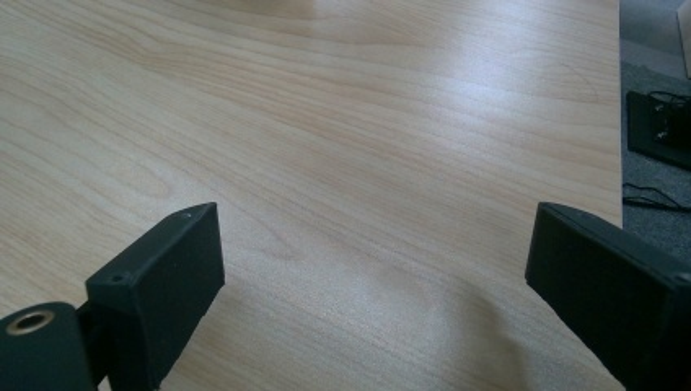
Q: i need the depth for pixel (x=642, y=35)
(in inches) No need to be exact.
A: Maybe 62 inches.
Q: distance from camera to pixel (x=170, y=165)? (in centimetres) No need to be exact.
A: 13 centimetres.
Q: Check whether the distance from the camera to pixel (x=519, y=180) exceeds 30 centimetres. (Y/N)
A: N
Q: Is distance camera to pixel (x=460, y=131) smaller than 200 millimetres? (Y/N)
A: Y
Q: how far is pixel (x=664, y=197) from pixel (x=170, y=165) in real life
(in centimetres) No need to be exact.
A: About 134 centimetres apart.
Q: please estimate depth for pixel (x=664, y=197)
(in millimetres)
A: Close to 1024 millimetres.
